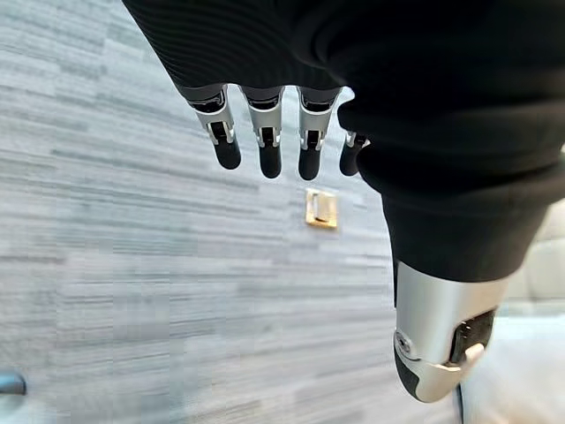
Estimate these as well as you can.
larger camera distance the spot at pixel x=199, y=227 or the spot at pixel x=323, y=62:
the spot at pixel x=199, y=227
larger camera distance the spot at pixel x=103, y=162 or the spot at pixel x=506, y=391:
the spot at pixel x=506, y=391
measured distance the spot at pixel x=103, y=162 to the spot at pixel x=534, y=371:
51.1in
spatial distance the spot at pixel x=365, y=278 to the spot at pixel x=372, y=349:
8.5in
the spot at pixel x=365, y=278 camera range:
35.9in
the spot at pixel x=372, y=349 z distance from camera:
34.0in
direct distance the spot at pixel x=199, y=227–the spot at pixel x=506, y=391:
41.8in
the spot at pixel x=534, y=371 range from camera:
33.1in
